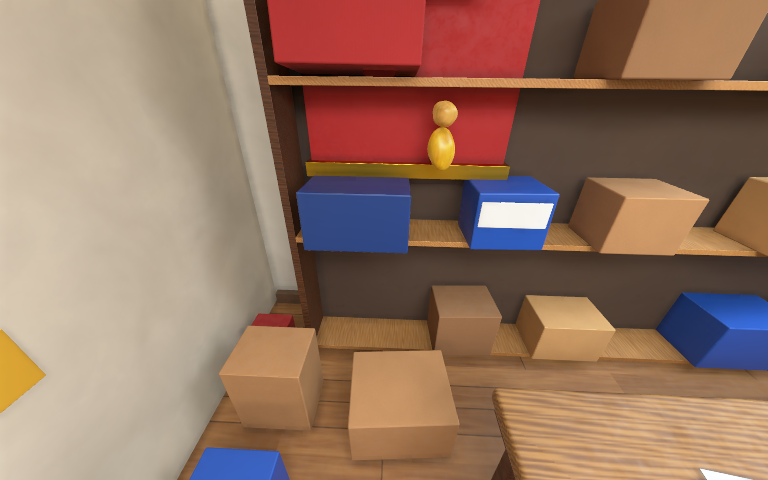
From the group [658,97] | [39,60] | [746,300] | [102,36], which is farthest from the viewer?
[746,300]

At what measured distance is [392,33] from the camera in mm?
885

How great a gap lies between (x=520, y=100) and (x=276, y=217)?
1585mm

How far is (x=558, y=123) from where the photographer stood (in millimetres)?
1300

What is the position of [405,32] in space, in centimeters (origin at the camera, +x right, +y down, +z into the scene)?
(6.9, -66.6, 88.2)

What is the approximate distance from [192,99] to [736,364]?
3305 mm

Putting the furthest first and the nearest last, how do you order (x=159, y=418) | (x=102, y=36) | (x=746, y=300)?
(x=746, y=300) > (x=159, y=418) > (x=102, y=36)

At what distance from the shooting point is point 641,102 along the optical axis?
48.91 inches

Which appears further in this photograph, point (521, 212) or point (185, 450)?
point (185, 450)

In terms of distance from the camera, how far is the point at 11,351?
2.232 feet

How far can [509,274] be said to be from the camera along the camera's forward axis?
1.745 m

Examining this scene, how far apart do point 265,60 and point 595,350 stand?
224.5 centimetres

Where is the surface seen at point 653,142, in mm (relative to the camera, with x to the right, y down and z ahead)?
(1298, -470, 1323)

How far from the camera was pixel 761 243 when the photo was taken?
50.79 inches

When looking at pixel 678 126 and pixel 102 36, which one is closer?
pixel 102 36

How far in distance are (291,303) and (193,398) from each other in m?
0.947

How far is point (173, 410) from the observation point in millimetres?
1206

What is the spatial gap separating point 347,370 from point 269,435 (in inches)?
20.04

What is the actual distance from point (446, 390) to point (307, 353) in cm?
68.3

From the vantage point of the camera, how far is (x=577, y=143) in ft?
4.398

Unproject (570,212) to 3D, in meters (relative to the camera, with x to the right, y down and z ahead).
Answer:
(1.032, -0.152, 1.520)

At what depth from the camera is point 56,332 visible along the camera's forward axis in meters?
0.775

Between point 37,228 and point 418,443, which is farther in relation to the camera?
point 418,443
